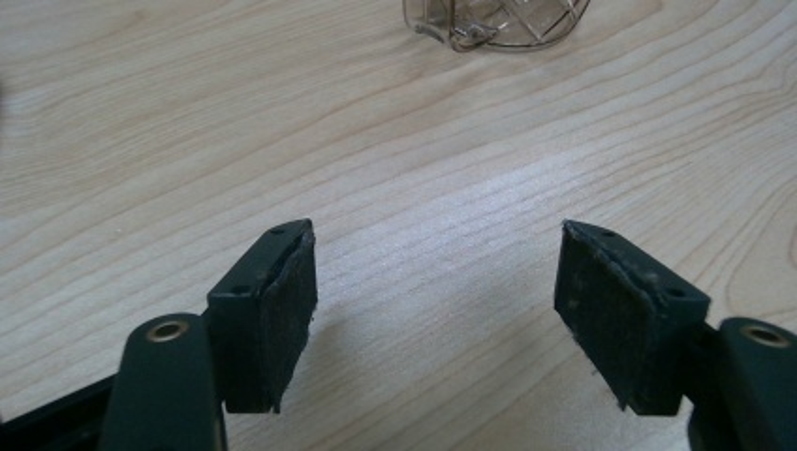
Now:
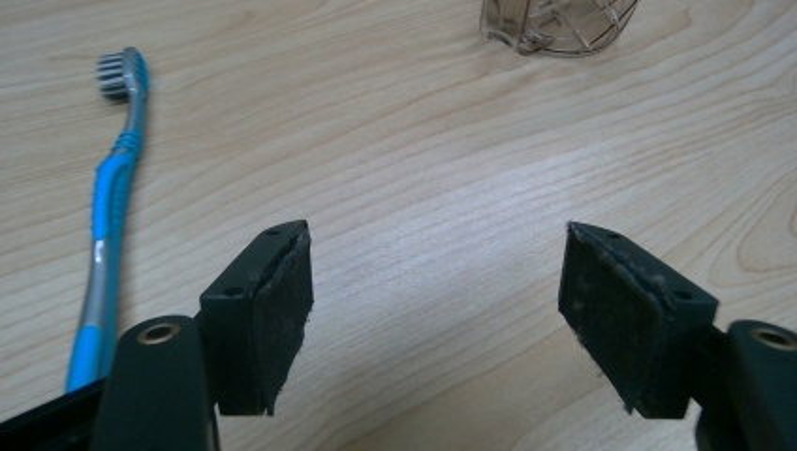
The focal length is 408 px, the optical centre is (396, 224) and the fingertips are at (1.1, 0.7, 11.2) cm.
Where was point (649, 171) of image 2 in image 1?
[615, 190]
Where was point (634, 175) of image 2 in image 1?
[596, 196]
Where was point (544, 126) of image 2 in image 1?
[486, 138]
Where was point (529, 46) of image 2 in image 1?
[467, 40]
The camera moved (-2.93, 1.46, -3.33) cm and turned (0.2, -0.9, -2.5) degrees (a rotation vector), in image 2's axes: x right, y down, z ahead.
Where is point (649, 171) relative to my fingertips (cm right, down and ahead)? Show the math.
Match in image 1: (615, 190)
Lens distortion: small
Corrected for the turn = (615, 190) rotated by (-0.2, 0.9, 2.5) degrees = (625, 201)
Shift in y = 201 - 171 = 30 px
Pixels from centre = 201 - 224 = -23 px
Depth = (focal length * move down - pixels from centre * move ahead) / shift = (408 * 1.46 - (-23) * (-3.33)) / 30 = (595.68 - 76.59) / 30 = 519.09 / 30 = 17.3 cm
Right of the camera = (x - centre x) * depth / focal length = (649 - 396) * 17.3 / 408 = 10.7 cm
Down from the camera = (y - centre y) * depth / focal length = (171 - 224) * 17.3 / 408 = -2.2 cm
Offset = (right, down, depth) - fingertips = (10.7, -2.2, 17.3) - (1.1, 0.7, 11.2) = (9.6, -2.9, 6.1) cm
If I closed now, would that point be between the fingertips? no
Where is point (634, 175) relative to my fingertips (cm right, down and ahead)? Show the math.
Match in image 1: (596, 196)
Lens distortion: small
Corrected for the turn = (596, 196) rotated by (-0.2, 0.9, 2.5) degrees = (605, 206)
Shift in y = 206 - 175 = 31 px
Pixels from centre = 206 - 224 = -18 px
Depth = (focal length * move down - pixels from centre * move ahead) / shift = (408 * 1.46 - (-18) * (-3.33)) / 31 = (595.68 - 59.94) / 31 = 535.74 / 31 = 17.3 cm
Right of the camera = (x - centre x) * depth / focal length = (634 - 396) * 17.3 / 408 = 10.1 cm
Down from the camera = (y - centre y) * depth / focal length = (175 - 224) * 17.3 / 408 = -2.1 cm
Offset = (right, down, depth) - fingertips = (10.1, -2.1, 17.3) - (1.1, 0.7, 11.2) = (9.0, -2.8, 6.1) cm
If I closed now, would that point be between the fingertips? no
